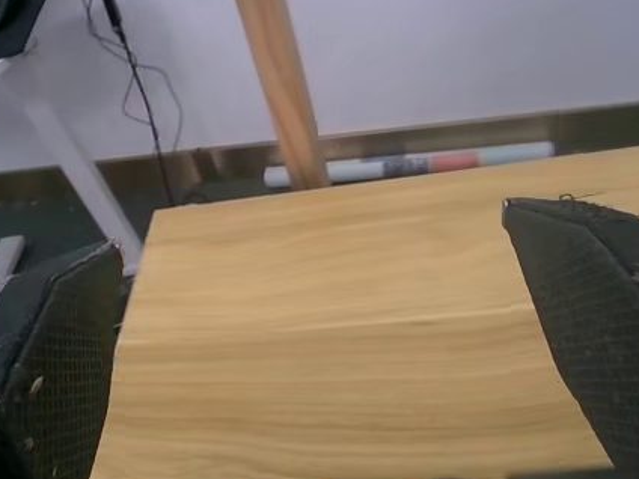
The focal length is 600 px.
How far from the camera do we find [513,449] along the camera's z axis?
0.815 feet

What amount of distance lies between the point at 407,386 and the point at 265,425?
67mm

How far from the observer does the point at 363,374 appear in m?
0.282

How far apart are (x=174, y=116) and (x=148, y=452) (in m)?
1.020

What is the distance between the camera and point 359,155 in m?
1.226

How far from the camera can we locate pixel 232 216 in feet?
1.210

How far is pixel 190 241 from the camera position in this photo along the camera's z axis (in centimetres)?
36.0

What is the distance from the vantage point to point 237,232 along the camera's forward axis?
35.8 centimetres

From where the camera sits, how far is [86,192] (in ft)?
3.345

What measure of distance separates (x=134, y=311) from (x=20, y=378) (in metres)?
0.276

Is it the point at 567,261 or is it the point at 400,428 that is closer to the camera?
the point at 567,261

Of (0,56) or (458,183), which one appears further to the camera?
(0,56)

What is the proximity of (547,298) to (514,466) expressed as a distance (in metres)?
0.174

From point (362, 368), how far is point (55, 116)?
814 mm

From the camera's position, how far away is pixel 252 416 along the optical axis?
0.277 meters

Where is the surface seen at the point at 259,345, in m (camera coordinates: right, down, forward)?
(-0.030, 0.054, 0.302)

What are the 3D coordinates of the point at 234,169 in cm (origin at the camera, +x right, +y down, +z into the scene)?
(-18.5, -15.4, 127.5)

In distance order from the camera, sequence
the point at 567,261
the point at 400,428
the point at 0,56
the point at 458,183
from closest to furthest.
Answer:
the point at 567,261 → the point at 400,428 → the point at 458,183 → the point at 0,56

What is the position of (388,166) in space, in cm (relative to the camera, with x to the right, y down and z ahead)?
(14.0, -15.2, 121.9)

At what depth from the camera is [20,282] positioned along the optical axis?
7.8 centimetres

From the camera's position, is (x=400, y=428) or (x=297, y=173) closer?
(x=400, y=428)

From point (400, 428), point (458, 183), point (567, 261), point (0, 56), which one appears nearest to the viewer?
point (567, 261)
